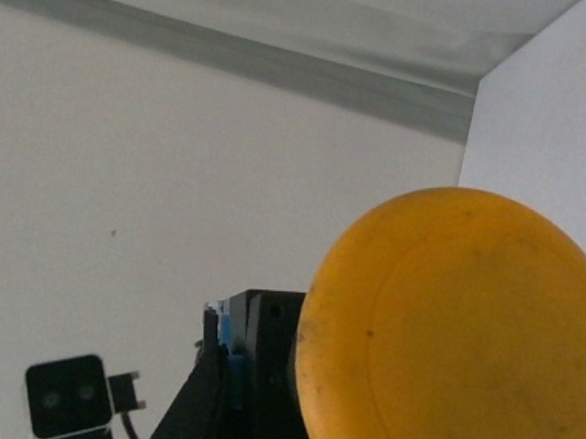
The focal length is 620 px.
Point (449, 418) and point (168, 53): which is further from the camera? Point (168, 53), by depth.
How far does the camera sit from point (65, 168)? About 73.2 centimeters.
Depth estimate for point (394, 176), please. Close to 80.8 centimeters.
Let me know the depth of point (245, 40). 78.9 centimeters or so.
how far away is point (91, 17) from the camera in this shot Estimated at 75.4 centimeters.
